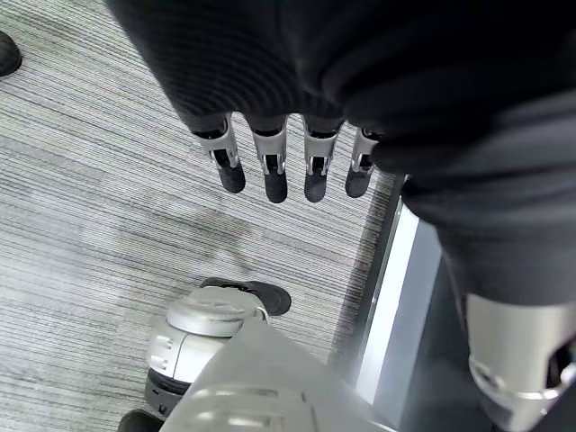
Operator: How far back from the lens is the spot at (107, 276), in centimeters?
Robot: ~47.4 cm
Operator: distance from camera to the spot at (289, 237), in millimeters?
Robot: ~539 mm
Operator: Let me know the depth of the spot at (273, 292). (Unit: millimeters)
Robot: ~530 mm
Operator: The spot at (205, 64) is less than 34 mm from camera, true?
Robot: no
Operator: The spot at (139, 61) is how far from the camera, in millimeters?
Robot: ~485 mm
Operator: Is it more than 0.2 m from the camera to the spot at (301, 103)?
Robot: no
